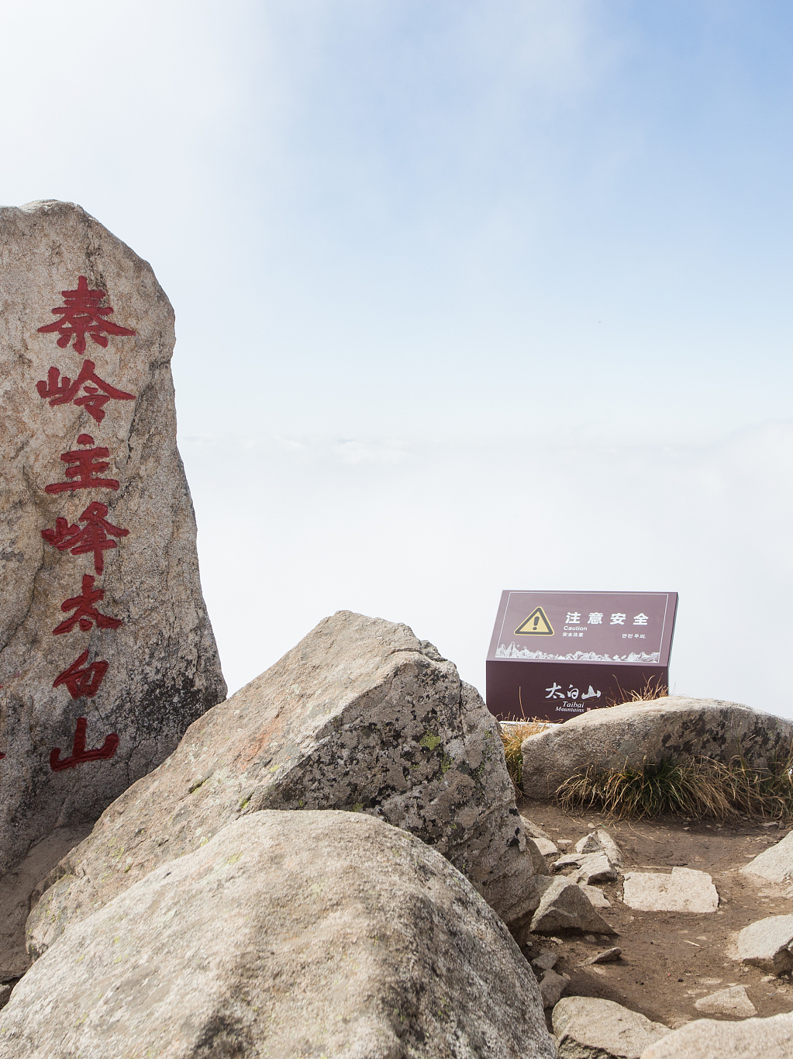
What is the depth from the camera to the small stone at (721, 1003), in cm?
428.1
